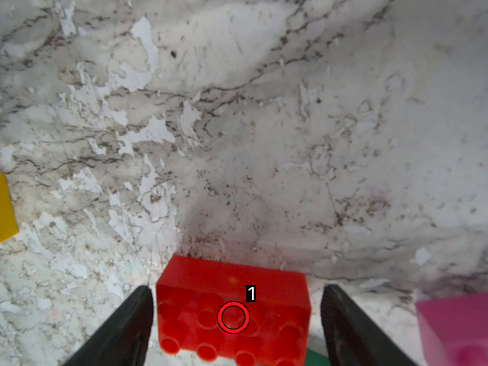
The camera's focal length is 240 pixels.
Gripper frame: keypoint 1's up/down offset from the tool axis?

down 0.6 cm

